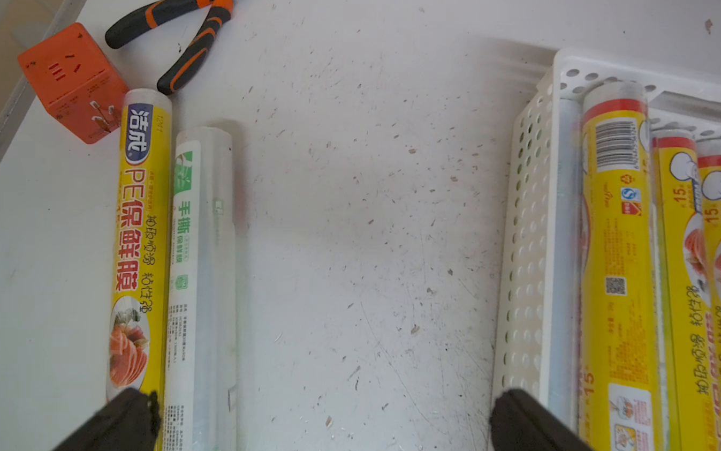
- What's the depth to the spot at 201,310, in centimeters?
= 24
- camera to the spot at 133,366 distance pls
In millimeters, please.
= 237
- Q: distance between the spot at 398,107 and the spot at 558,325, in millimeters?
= 217
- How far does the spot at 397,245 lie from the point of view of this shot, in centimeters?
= 32
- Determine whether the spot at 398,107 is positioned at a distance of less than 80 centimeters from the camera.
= yes
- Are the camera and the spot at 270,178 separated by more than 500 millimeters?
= no
